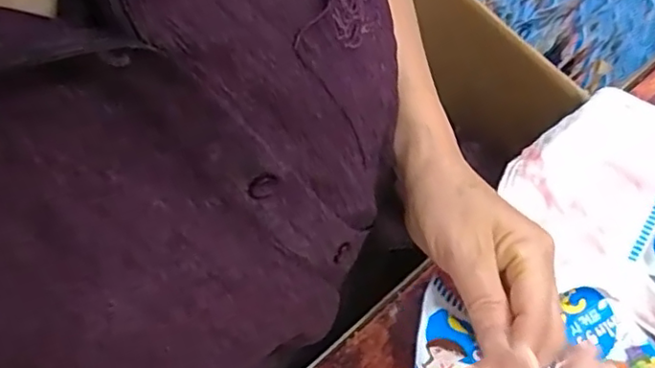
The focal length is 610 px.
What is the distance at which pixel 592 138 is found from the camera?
1.424 ft

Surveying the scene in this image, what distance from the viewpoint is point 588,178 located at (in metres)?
0.426

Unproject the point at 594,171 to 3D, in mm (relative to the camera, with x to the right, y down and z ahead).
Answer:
(197, -9, 428)

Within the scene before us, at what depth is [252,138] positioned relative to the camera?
25.3 cm

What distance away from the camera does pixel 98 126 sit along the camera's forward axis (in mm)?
223

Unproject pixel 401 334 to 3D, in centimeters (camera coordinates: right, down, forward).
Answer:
(5.0, 10.0, 40.8)

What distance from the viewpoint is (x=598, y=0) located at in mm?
632

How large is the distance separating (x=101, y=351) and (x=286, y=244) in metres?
0.086

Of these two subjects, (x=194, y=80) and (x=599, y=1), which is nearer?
(x=194, y=80)

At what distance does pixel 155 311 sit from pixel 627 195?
32.7 cm

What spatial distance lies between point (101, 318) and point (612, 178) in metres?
0.345

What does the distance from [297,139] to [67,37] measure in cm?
10.5

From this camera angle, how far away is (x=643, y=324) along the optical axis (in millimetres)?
371

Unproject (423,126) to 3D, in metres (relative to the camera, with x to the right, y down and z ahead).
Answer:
(0.057, -0.034, 0.356)

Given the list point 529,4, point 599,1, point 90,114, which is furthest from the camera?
point 529,4

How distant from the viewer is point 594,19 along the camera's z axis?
0.609 meters

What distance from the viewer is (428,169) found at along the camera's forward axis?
33.7 centimetres

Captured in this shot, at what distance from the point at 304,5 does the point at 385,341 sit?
9.45 inches

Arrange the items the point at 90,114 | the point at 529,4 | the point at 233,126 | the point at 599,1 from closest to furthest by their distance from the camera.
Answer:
the point at 90,114 → the point at 233,126 → the point at 599,1 → the point at 529,4

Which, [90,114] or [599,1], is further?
[599,1]

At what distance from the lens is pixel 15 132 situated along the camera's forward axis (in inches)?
8.18

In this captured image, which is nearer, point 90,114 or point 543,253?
point 90,114

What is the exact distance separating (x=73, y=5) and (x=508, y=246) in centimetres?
22.1
